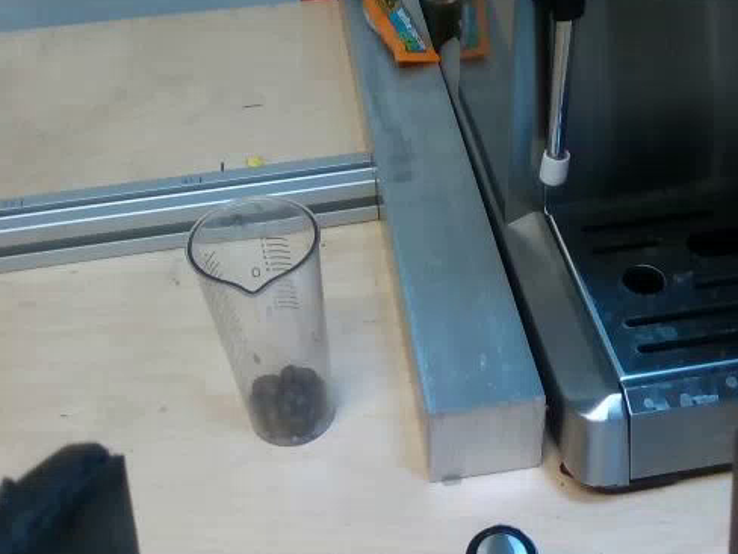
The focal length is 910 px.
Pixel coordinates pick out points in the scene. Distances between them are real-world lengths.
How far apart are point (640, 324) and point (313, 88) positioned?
33.4cm

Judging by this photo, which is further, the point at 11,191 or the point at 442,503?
the point at 11,191

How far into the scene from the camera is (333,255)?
1.719ft

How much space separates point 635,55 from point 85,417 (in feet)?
1.011

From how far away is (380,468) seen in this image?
419 millimetres

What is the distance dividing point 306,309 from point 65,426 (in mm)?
157

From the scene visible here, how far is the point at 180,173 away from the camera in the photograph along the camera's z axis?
1.938ft

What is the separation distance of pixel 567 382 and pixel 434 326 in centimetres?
6.5

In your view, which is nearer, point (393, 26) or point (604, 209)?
point (604, 209)

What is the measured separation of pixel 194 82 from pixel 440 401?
0.377 m

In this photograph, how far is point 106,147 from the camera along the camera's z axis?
2.023 feet

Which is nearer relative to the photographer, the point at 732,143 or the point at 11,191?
the point at 732,143

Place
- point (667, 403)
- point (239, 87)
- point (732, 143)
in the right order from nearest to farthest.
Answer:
1. point (667, 403)
2. point (732, 143)
3. point (239, 87)

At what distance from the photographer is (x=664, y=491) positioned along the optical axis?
39.7 centimetres

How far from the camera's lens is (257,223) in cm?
39.5

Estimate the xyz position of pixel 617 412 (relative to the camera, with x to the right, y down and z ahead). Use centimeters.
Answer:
(10.1, 5.5, 36.7)

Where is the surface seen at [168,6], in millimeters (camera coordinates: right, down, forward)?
(-271, -367, 1278)

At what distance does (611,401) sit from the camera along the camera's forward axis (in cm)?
36.8

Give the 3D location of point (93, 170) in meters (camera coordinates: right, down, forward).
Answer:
(-0.176, -0.068, 0.599)

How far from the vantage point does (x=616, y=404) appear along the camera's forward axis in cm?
36.7

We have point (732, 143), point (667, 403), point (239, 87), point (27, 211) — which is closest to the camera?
point (667, 403)

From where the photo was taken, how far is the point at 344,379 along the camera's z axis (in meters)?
0.458

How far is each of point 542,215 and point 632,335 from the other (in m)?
0.087
